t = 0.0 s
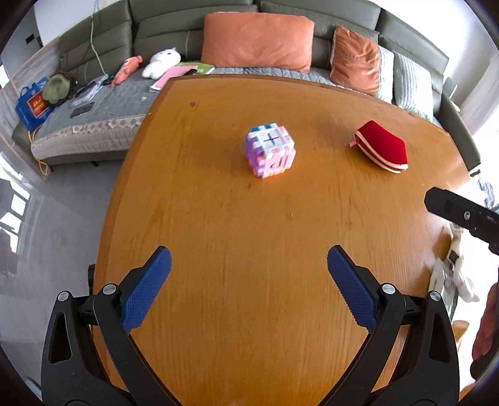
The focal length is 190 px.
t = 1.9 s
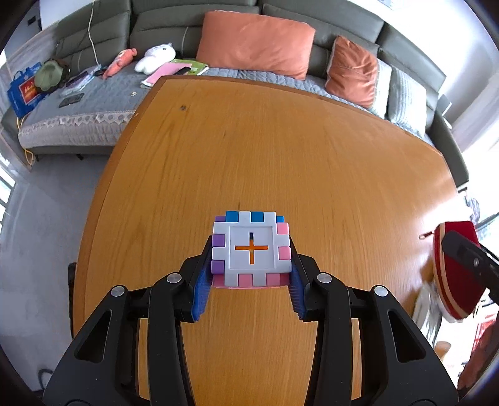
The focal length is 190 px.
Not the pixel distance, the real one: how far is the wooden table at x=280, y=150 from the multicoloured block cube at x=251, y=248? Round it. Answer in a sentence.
Going straight from the wooden table at x=280, y=150 to the multicoloured block cube at x=251, y=248 covers 6 inches.
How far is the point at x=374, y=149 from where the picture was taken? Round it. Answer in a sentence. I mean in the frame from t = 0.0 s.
The scene depth at the point at x=374, y=149 is 8 inches.
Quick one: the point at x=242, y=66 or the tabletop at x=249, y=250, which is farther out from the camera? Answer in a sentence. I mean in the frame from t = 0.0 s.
Measured from the camera, the farther of the tabletop at x=249, y=250 and the point at x=242, y=66 is the point at x=242, y=66.
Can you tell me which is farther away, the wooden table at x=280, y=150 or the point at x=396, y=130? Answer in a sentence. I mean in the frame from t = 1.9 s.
Given the wooden table at x=280, y=150 and the point at x=396, y=130, the farther one from the lens is the point at x=396, y=130.
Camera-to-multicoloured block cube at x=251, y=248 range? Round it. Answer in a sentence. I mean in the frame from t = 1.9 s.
The range from the camera to the multicoloured block cube at x=251, y=248 is 4 inches.
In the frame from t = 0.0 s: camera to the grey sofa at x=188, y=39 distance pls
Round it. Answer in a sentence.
Along the camera's viewing axis, the grey sofa at x=188, y=39 is 28 inches out.
